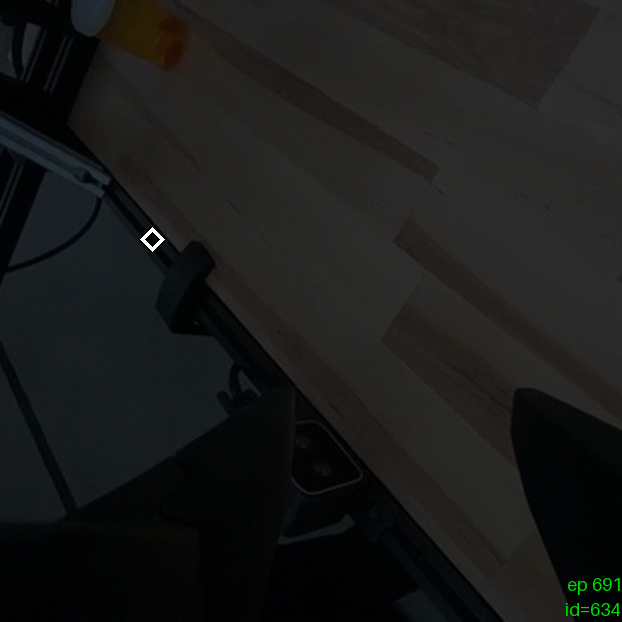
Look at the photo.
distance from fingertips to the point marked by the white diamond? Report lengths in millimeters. It measures 352 millimeters.
